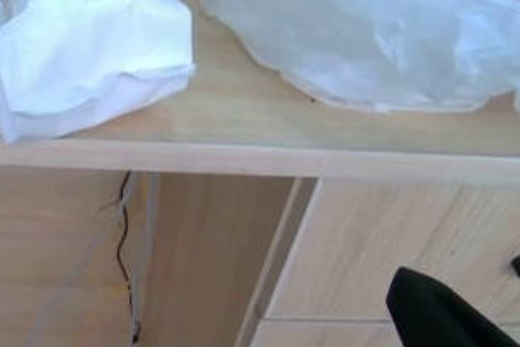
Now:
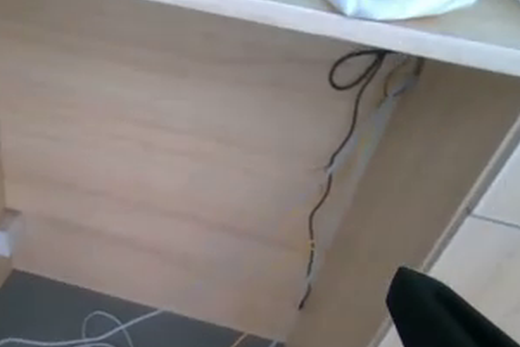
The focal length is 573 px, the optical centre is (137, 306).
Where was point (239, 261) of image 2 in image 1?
[60, 310]
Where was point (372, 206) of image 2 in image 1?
[174, 246]
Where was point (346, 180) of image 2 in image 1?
[145, 209]
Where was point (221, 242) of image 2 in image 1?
[35, 296]
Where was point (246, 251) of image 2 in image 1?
[64, 299]
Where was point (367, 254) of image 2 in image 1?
[180, 306]
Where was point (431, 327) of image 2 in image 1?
on the gripper
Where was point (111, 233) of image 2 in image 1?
out of view
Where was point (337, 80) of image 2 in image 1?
hidden
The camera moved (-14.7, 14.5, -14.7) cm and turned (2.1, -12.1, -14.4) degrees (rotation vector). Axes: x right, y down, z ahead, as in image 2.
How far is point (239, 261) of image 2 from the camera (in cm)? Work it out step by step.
Same point in image 1: (60, 310)
Lens distortion: small
Corrected for the turn = (60, 310) rotated by (-2.1, 12.1, 14.4) degrees = (179, 327)
Shift in y = 327 - 261 = 66 px
Pixels from centre = 327 - 306 = 21 px
Depth = (focal length · move down - pixels from centre · move ahead) / shift = (573 · 14.5 - 21 · (-14.7)) / 66 = (8308.5 - (-308.7)) / 66 = 8617.2 / 66 = 130.6 cm
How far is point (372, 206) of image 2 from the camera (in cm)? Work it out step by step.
Same point in image 1: (174, 246)
Lens distortion: small
Corrected for the turn = (174, 246) rotated by (-2.1, 12.1, 14.4) degrees = (309, 292)
Shift in y = 292 - 206 = 86 px
Pixels from centre = 292 - 306 = -14 px
Depth = (focal length · move down - pixels from centre · move ahead) / shift = (573 · 14.5 - (-14) · (-14.7)) / 86 = (8308.5 - 205.8) / 86 = 8102.7 / 86 = 94.2 cm
